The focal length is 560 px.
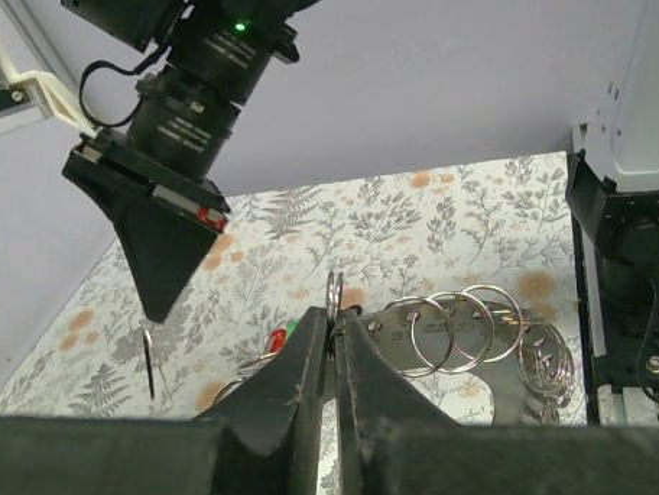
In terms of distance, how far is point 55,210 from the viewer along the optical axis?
0.879m

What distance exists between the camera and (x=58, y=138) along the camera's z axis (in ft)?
2.902

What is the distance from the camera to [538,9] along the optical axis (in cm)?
66.6

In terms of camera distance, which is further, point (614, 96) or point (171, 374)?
point (171, 374)

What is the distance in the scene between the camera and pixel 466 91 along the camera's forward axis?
75.5 centimetres

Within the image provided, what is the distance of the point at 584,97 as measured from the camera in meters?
0.723

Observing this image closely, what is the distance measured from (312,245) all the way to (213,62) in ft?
1.404

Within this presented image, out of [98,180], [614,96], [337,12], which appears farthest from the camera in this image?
[337,12]

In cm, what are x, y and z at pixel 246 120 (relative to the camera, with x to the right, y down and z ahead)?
(-12.8, -19.5, 87.1)

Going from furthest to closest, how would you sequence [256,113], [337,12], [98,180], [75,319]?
[256,113] → [75,319] → [337,12] → [98,180]

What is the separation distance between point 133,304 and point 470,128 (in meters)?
0.531

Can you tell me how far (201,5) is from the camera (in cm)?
32.5

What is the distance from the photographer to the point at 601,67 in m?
0.692

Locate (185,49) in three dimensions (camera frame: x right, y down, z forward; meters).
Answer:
(-0.085, -0.116, 0.332)

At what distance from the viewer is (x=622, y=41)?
373 mm

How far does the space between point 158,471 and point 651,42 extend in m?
0.401

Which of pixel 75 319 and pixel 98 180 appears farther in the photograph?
pixel 75 319

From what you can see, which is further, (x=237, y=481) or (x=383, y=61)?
(x=383, y=61)

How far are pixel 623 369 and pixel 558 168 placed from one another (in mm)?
310

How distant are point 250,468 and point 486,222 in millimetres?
651

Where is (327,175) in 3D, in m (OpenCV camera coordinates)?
(-0.004, -0.114, 0.901)

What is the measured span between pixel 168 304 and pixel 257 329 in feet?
0.937

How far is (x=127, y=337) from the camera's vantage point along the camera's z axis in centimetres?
72.0
